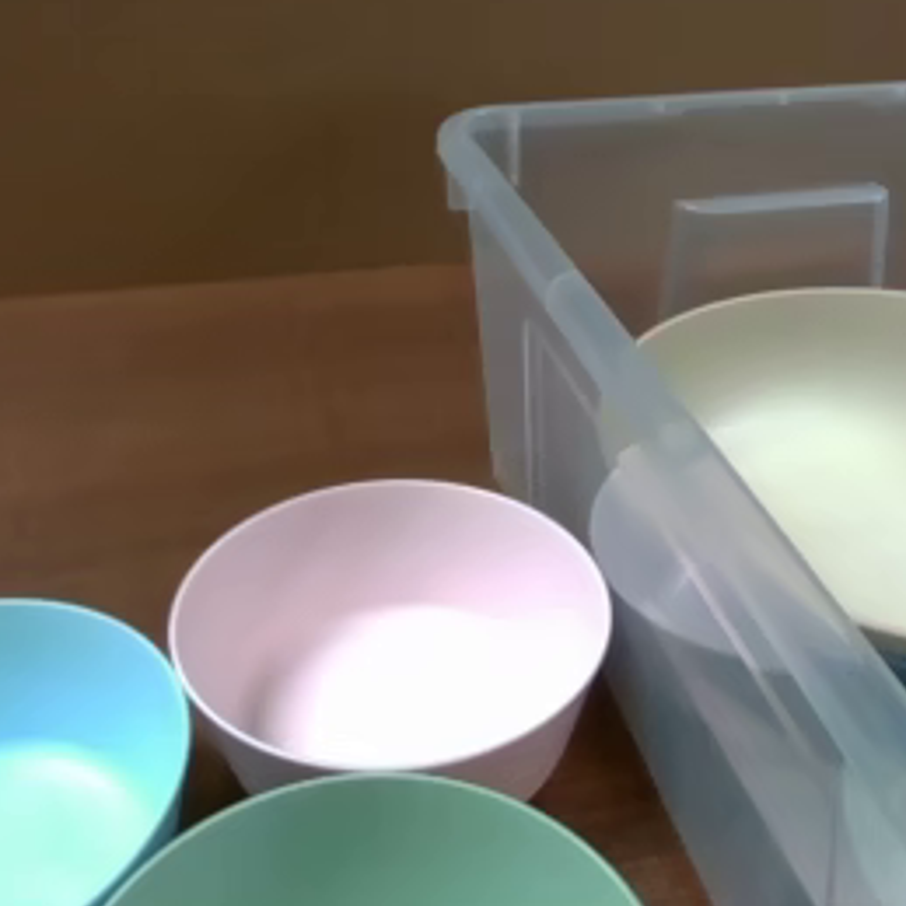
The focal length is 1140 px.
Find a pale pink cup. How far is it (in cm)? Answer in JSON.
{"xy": [393, 620], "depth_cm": 35.9}
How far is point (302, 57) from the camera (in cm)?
55.7
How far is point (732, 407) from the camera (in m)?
0.416
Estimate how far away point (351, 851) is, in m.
0.257
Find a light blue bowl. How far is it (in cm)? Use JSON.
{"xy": [19, 690], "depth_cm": 31.4}
